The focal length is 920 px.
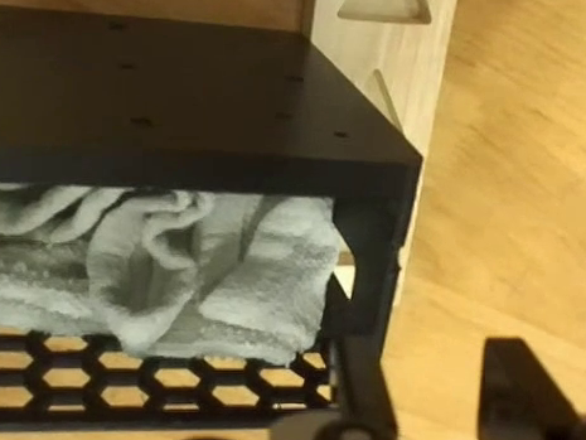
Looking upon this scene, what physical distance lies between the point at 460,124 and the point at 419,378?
0.122m

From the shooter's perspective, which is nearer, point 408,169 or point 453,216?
point 408,169

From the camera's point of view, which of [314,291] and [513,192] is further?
[513,192]

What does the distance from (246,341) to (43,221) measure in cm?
6.5

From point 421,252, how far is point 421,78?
0.081 m

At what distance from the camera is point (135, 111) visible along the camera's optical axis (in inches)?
9.01

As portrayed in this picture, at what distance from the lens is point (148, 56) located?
27.9 cm

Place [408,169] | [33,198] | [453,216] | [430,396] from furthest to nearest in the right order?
1. [430,396]
2. [453,216]
3. [33,198]
4. [408,169]

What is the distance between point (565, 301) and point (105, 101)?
0.265 metres

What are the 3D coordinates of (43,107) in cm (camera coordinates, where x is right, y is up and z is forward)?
(-6.0, 2.7, 22.1)

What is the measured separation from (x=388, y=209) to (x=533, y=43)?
16.7 centimetres

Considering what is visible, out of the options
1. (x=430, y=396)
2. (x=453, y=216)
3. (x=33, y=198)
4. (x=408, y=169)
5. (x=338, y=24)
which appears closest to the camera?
(x=408, y=169)

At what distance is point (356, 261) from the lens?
0.245m

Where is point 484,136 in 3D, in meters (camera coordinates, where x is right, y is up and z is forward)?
(0.077, 0.033, 0.380)

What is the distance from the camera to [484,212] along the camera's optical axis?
0.395m

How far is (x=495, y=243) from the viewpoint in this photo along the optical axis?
1.322 ft

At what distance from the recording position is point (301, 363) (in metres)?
0.266

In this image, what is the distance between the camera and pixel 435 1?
1.107 ft

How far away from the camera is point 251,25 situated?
0.338 metres

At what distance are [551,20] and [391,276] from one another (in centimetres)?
17.5

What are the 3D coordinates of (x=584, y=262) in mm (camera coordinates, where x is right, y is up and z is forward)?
(130, -20, 417)

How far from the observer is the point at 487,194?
0.391 m

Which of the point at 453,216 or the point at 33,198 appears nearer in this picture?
the point at 33,198
